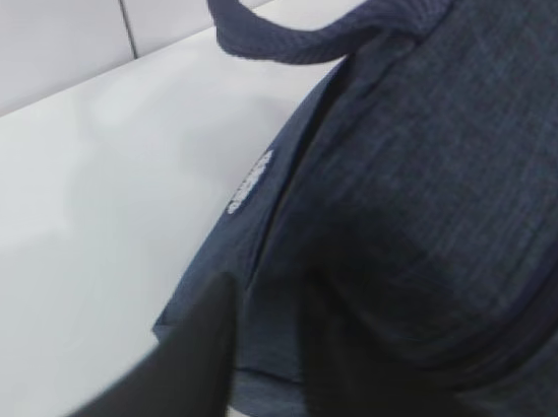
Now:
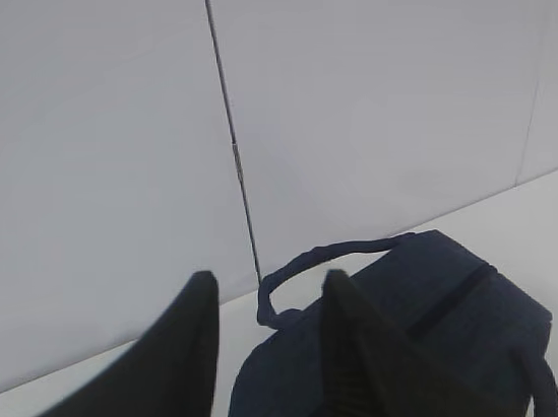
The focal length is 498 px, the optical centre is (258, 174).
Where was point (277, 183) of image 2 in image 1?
out of view
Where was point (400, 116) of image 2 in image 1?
out of view
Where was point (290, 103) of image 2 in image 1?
out of view
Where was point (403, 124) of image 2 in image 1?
out of view
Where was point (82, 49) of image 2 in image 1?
out of view
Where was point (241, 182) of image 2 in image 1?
out of view
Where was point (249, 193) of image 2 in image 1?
out of view
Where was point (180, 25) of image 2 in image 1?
out of view
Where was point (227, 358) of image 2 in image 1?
[144, 174]
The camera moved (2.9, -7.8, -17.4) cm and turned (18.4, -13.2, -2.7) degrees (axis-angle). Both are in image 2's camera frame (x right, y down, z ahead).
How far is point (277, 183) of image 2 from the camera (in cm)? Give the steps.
Match in image 1: out of view, so can't triangulate
Estimated depth: about 48.0 cm
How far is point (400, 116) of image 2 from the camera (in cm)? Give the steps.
Match in image 1: out of view, so can't triangulate
Estimated depth: about 50.2 cm
